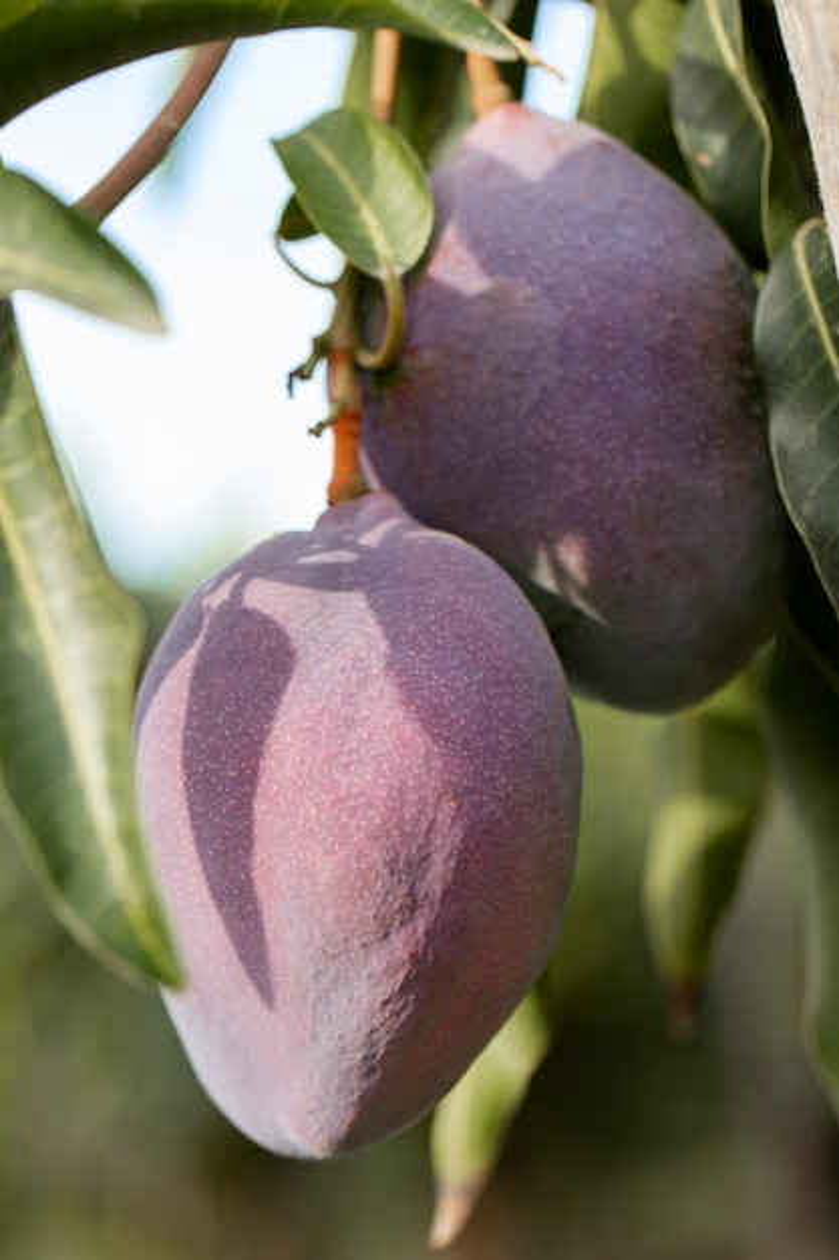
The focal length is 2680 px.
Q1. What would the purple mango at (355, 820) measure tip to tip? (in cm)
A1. 11.7

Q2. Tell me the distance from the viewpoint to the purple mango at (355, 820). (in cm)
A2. 46.6

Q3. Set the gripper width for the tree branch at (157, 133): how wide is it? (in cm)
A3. 0.5

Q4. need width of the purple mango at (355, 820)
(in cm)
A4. 7.6

